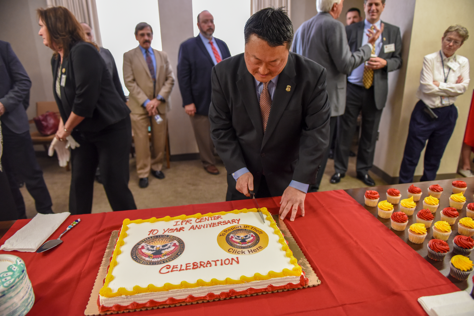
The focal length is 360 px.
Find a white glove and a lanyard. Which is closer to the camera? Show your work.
White glove: pixel (59, 151), depth ≈ 254.2 cm
Lanyard: pixel (443, 68), depth ≈ 326.8 cm
Depths: 254.2 < 326.8
Closer to the camera: white glove
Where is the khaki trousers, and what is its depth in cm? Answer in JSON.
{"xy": [144, 143], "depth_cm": 411.3}
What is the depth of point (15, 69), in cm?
277.7
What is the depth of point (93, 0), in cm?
428.9
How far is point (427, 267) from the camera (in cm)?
145.1
